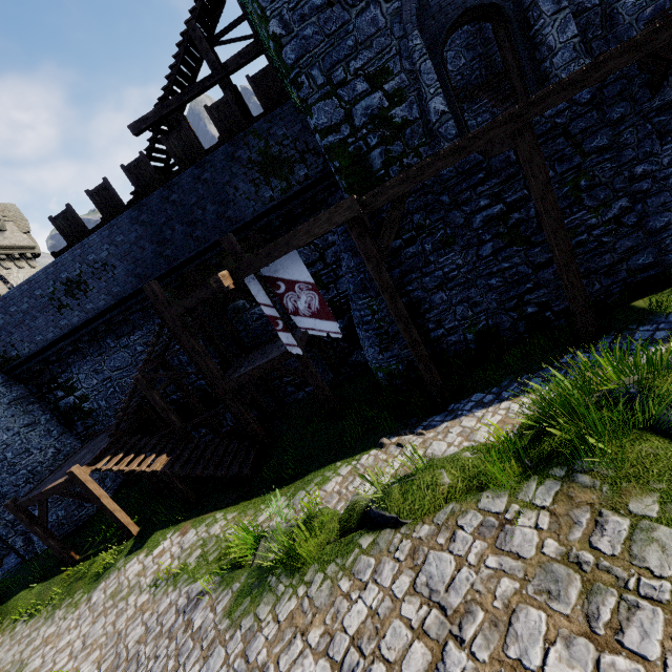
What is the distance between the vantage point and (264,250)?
8.34 meters

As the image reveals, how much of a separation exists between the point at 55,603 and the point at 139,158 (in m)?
15.9

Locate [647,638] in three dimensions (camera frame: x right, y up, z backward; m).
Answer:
(2.22, -2.16, -2.39)

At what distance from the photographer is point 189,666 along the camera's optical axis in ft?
17.9

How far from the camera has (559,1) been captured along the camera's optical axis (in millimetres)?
8172

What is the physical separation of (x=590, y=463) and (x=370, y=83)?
10.3 metres

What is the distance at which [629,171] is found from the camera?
8.94 m

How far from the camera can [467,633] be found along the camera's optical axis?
10.3 ft

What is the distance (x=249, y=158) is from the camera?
12.1m

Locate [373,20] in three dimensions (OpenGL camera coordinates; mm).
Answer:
(981, 8305, -8844)

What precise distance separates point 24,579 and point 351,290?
17.0m

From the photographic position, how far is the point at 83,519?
49.7 ft

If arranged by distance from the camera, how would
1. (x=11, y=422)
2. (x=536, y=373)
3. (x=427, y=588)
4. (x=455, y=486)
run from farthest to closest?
(x=11, y=422), (x=536, y=373), (x=455, y=486), (x=427, y=588)

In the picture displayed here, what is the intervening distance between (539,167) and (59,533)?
867 inches

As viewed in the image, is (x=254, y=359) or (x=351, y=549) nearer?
(x=351, y=549)

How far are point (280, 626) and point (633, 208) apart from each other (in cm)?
1245

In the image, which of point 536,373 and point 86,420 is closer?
point 536,373

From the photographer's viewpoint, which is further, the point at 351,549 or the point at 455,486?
the point at 351,549

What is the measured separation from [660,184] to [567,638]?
11090mm

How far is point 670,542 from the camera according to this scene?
8.87 feet

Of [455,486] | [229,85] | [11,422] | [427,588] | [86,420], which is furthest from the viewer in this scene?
[86,420]

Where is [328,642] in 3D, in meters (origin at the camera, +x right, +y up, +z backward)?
(-0.10, -3.70, -4.07)

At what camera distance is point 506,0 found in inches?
357
